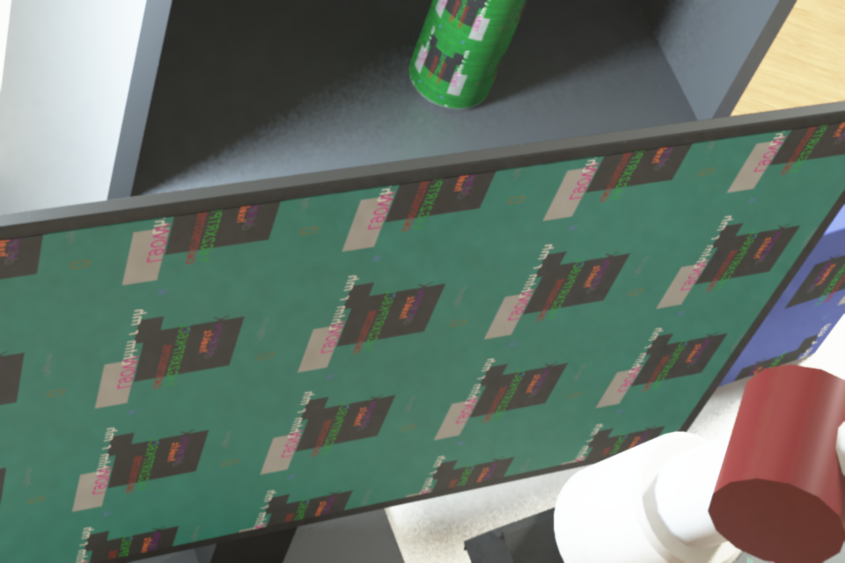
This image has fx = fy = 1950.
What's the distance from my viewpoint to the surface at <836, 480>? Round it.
From the viewpoint of this photo, the surface at <836, 480> is 81 cm away.
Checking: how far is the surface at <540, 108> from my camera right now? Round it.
The depth at the surface at <540, 108> is 124 cm.
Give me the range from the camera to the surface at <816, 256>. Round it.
The range from the camera to the surface at <816, 256> is 135 cm.
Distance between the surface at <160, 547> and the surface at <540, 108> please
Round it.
distance from the surface at <160, 547> to the surface at <540, 108> is roughly 36 cm
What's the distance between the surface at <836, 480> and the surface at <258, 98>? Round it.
Between the surface at <836, 480> and the surface at <258, 98>, the distance is 50 cm.
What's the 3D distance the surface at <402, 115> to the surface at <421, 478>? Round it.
The actual distance between the surface at <402, 115> and the surface at <421, 478> is close to 23 cm.
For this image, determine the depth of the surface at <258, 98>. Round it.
Along the camera's viewing axis, the surface at <258, 98> is 118 cm out.
